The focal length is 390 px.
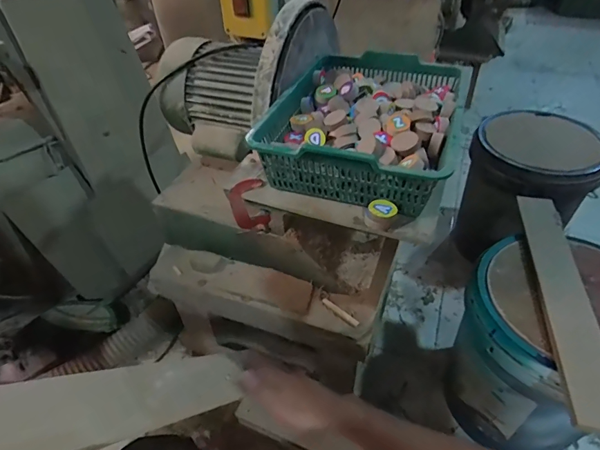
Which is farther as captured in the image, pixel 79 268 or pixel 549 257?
pixel 79 268

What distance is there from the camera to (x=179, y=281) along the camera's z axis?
0.79m

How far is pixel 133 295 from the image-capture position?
1.16m

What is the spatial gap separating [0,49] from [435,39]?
1128 millimetres

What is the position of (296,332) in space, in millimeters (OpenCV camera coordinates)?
(-7, 197, 721)

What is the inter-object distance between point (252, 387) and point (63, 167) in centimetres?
87.2

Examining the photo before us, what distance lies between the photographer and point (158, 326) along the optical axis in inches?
40.79

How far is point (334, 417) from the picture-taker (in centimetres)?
44.8

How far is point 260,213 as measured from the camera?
551 millimetres

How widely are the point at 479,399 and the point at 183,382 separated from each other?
59.5 cm

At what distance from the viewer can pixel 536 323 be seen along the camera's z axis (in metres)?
0.60

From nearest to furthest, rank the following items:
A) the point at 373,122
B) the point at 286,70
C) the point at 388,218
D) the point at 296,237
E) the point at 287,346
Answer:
the point at 388,218
the point at 373,122
the point at 286,70
the point at 296,237
the point at 287,346

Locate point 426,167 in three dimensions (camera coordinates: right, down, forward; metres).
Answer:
(0.139, -0.063, 0.432)

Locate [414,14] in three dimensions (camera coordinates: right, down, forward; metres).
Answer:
(0.356, -0.657, 1.225)

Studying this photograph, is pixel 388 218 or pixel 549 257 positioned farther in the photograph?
pixel 549 257

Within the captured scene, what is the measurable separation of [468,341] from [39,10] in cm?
117.8

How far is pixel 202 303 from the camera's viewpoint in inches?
31.60

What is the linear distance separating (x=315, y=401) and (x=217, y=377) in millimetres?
121

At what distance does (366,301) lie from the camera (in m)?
0.69

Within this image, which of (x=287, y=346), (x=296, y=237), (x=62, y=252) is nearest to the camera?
(x=296, y=237)

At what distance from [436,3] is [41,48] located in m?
1.05

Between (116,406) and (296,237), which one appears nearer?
(116,406)

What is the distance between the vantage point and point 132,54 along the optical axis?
1.09m
